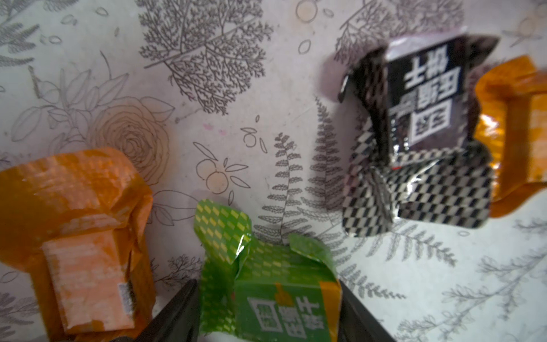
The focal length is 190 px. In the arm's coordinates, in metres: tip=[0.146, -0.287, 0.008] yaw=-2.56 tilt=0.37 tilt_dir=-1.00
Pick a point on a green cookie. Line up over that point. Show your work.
Green cookie: at (275, 266)
Spot straight below the gripper: (266, 286)
Gap right in the picture ≈ 0.003 m
Gap up in the picture ≈ 0.018 m
Picture right, in the arm's axes = (cos(yaw), sin(yaw)) = (cos(-2.56), sin(-2.56)) = (-0.836, -0.549)
Picture up, in the arm's axes = (-sin(yaw), cos(yaw)) = (0.549, -0.836)
Move = gap right * picture right + gap up * picture up = 0.003 * (-0.836, -0.549) + 0.018 * (0.549, -0.836) = (0.007, -0.017) m
New position = tip + move = (0.146, -0.287) + (0.007, -0.017) = (0.153, -0.304) m
Distance to move = sqrt(0.007^2 + (-0.017)^2) = 0.018 m
Already lined up (within 0.02 m)? 0.018 < 0.02, so yes
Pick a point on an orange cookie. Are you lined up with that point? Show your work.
Orange cookie: at (73, 237)
Spot straight below the gripper: (266, 286)
Gap right in the picture ≈ -0.076 m
Gap up in the picture ≈ 0.030 m
Picture right, in the arm's axes = (cos(yaw), sin(yaw)) = (cos(-2.56), sin(-2.56)) = (-0.836, -0.549)
Picture up, in the arm's axes = (-sin(yaw), cos(yaw)) = (0.549, -0.836)
Move = gap right * picture right + gap up * picture up = -0.076 * (-0.836, -0.549) + 0.030 * (0.549, -0.836) = (0.080, 0.017) m
New position = tip + move = (0.146, -0.287) + (0.080, 0.017) = (0.226, -0.270) m
Distance to move = sqrt(0.080^2 + 0.017^2) = 0.082 m
Lined up (within 0.02 m)? 0.082 >= 0.02, so no
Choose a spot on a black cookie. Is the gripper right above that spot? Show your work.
Black cookie: at (420, 132)
Spot straight below the gripper: (266, 286)
Gap right in the picture ≈ 0.058 m
Gap up in the picture ≈ 0.067 m
Picture right, in the arm's axes = (cos(yaw), sin(yaw)) = (cos(-2.56), sin(-2.56)) = (-0.836, -0.549)
Picture up, in the arm's axes = (-sin(yaw), cos(yaw)) = (0.549, -0.836)
Move = gap right * picture right + gap up * picture up = 0.058 * (-0.836, -0.549) + 0.067 * (0.549, -0.836) = (-0.012, -0.088) m
New position = tip + move = (0.146, -0.287) + (-0.012, -0.088) = (0.134, -0.375) m
Distance to move = sqrt((-0.012)^2 + (-0.088)^2) = 0.089 m
Lined up (within 0.02 m)? 0.089 >= 0.02, so no
